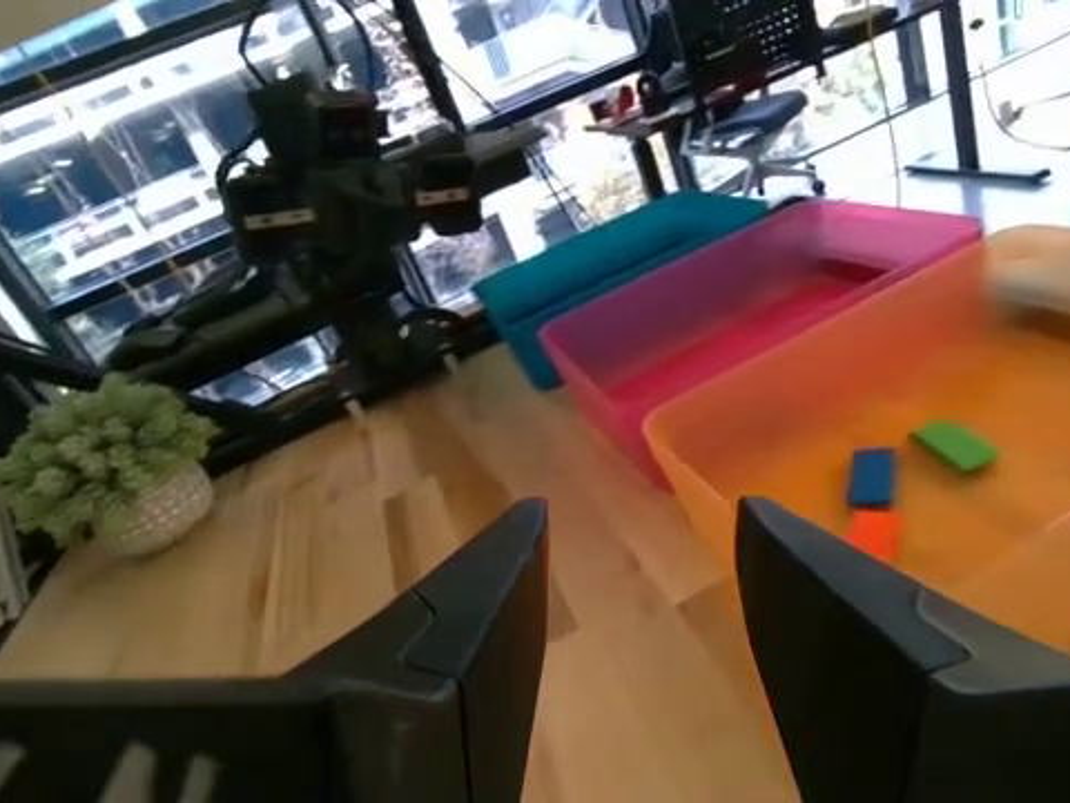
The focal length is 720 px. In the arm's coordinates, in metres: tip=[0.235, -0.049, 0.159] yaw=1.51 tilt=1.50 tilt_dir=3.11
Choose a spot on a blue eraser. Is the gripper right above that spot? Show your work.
Blue eraser: at (872, 465)
Spot straight below the gripper: below the picture
Error right in the picture ~ 0.088 m
Error up in the picture ~ 0.232 m
Picture right, in the arm's axes = (cos(yaw), sin(yaw)) = (cos(1.51), sin(1.51)) = (0.061, 0.998)
Picture up, in the arm's axes = (-sin(yaw), cos(yaw)) = (-0.998, 0.061)
Move = error right * picture right + error up * picture up = 0.088 * (0.061, 0.998) + 0.232 * (-0.998, 0.061) = (-0.226, 0.102) m
New position = tip + move = (0.235, -0.049) + (-0.226, 0.102) = (0.009, 0.053) m
Length of the move = sqrt((-0.226)**2 + 0.102**2) = 0.248 m
Lined up (within 0.02 m)? 0.248 >= 0.02, so no
